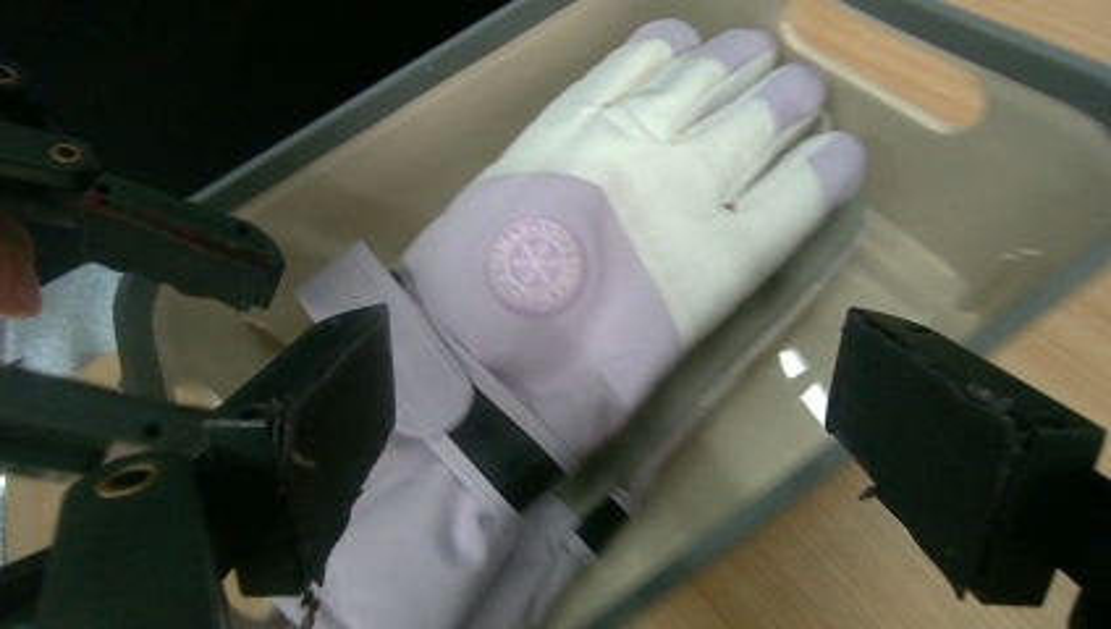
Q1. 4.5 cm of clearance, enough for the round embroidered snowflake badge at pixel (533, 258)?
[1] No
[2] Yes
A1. [2]

